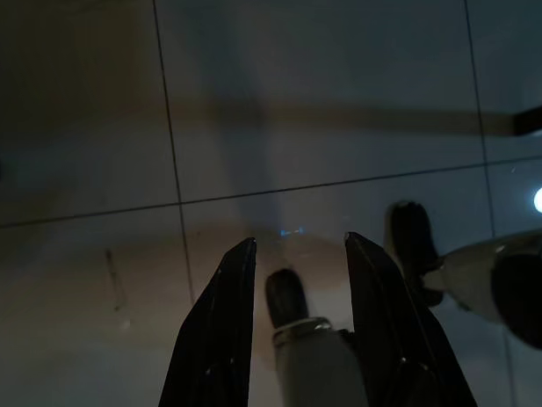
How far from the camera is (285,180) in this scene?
64.6 centimetres

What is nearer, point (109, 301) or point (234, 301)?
point (234, 301)

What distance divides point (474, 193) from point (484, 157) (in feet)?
0.24

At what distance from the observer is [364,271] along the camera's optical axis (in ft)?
0.30

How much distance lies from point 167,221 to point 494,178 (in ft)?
2.05

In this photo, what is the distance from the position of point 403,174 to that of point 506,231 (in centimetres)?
23.3

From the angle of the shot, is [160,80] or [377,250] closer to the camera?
[377,250]

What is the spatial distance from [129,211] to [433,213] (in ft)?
1.85

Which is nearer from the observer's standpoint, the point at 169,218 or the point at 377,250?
the point at 377,250

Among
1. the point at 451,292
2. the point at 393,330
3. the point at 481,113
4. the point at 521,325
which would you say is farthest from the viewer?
the point at 481,113

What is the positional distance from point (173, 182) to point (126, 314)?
0.833 ft

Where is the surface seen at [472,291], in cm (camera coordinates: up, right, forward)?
(-10.4, 23.7, 41.1)

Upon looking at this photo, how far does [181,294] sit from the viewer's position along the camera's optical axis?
64.3 centimetres

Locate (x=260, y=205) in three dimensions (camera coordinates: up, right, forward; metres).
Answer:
(-0.003, -0.018, 0.645)

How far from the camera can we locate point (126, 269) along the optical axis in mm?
639

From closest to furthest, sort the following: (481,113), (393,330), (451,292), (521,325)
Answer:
(393,330) < (521,325) < (451,292) < (481,113)

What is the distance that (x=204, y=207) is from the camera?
2.106 ft

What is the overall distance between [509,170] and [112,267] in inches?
30.33

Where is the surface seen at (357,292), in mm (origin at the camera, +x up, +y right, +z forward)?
(-24, 23, 95)

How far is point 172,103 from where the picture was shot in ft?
2.11

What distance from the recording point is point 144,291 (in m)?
0.64

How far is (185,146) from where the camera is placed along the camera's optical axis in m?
0.64

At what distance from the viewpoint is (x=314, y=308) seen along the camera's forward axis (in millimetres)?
655
